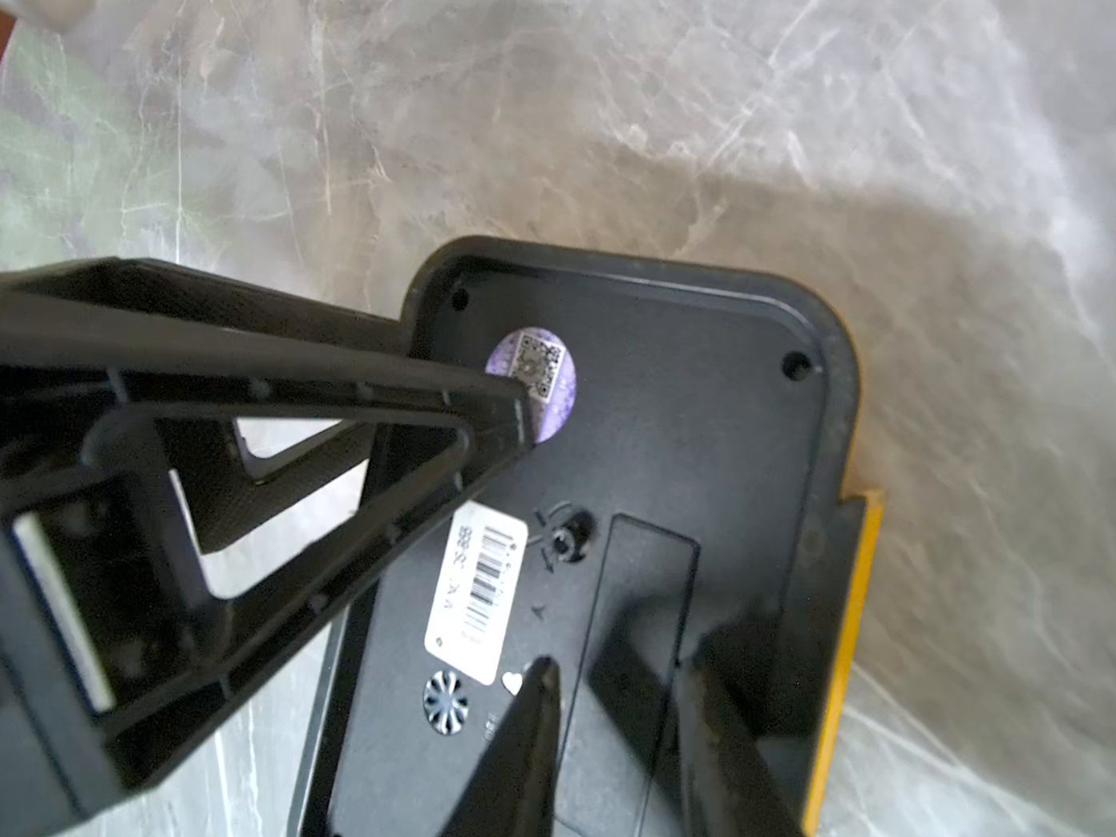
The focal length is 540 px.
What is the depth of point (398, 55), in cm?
19.4
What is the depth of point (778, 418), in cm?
9.4
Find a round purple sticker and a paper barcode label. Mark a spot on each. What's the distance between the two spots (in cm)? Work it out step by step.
Round purple sticker: at (531, 357), depth ≈ 11.5 cm
Paper barcode label: at (483, 554), depth ≈ 11.5 cm
Difference in the image plane ≈ 4.0 cm
Depth difference = 11.5 - 11.5 = 0.0 cm
Straight-line distance = sqrt(difference in the image plane^2 + depth difference^2) = sqrt(4.0^2 + 0.0^2) = 4.0 cm
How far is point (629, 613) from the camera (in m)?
0.10
